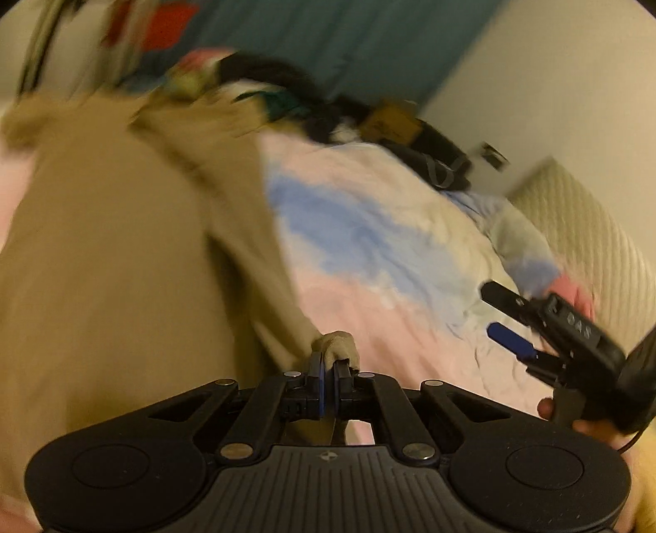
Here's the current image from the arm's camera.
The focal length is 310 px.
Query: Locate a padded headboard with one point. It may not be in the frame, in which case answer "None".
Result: (584,229)
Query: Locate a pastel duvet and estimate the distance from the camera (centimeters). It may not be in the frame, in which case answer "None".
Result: (389,229), 58.2cm
